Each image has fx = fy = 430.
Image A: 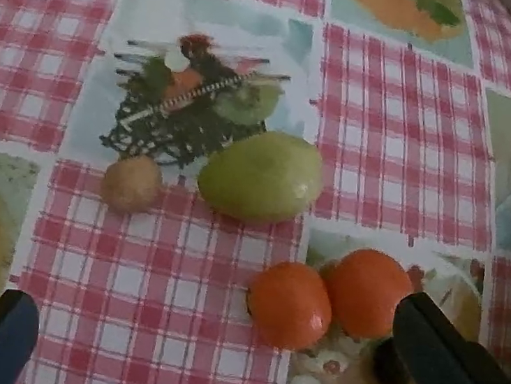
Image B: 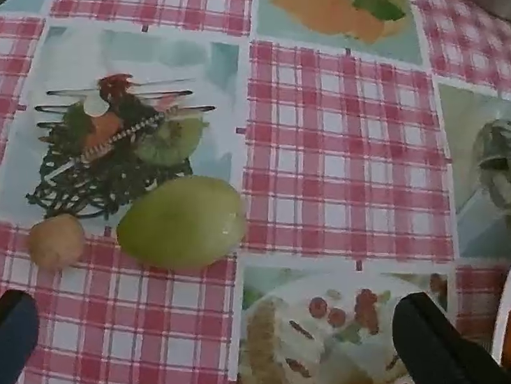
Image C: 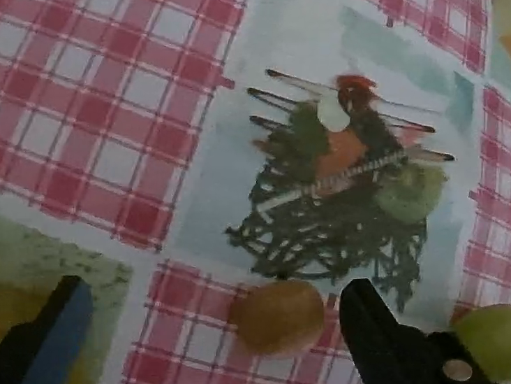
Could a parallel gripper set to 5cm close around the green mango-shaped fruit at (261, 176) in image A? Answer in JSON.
{"result": true}
